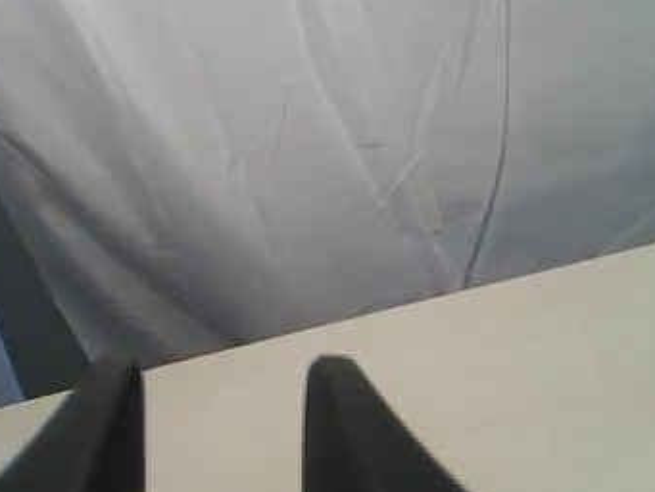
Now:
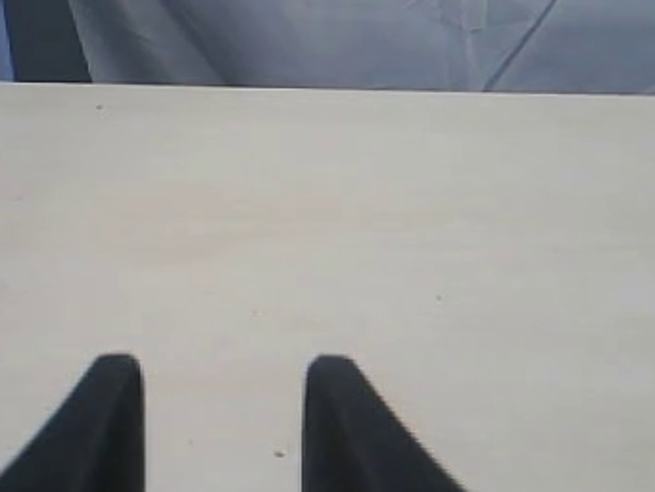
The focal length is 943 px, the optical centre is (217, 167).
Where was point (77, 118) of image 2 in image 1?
hidden
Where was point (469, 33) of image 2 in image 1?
[431, 234]
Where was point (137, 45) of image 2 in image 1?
[132, 326]
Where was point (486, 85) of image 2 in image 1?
[464, 279]
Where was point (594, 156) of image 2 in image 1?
[576, 328]
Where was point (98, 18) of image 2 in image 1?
[87, 312]
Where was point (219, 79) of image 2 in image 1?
[214, 339]
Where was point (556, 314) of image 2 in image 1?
out of view
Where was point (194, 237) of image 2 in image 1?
out of view
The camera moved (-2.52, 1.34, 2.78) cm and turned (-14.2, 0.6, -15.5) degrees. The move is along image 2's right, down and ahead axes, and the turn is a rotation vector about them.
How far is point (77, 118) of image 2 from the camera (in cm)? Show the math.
Match in image 1: hidden, so can't triangulate
Depth by eye ≈ 59.9 cm
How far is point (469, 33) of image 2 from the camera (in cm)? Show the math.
Match in image 1: (431, 234)
Lens distortion: small
Without the rotation = (431, 234) rotated by (14.2, -0.6, 15.5) degrees = (428, 56)
Parallax in x = 428 - 469 = -41 px
Pixels from centre = 428 - 217 = 211 px
Depth = (focal length * move right - pixels from centre * move ahead) / parallax = (943 * (-2.52) - 211 * 2.78) / (-41) = (-2376.36 - 586.58) / (-41) = -2962.94 / (-41) = 72.3 cm
